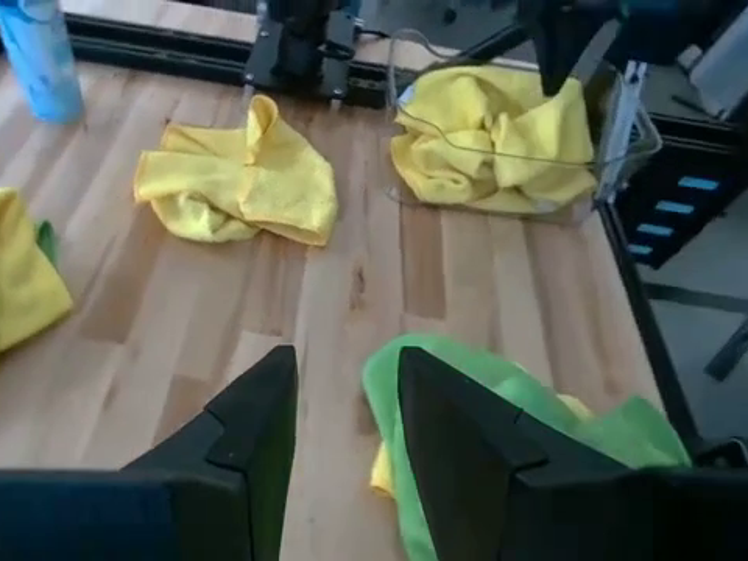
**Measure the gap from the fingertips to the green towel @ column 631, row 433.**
Estimated at 0.364 meters.

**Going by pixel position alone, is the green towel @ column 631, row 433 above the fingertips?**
No.

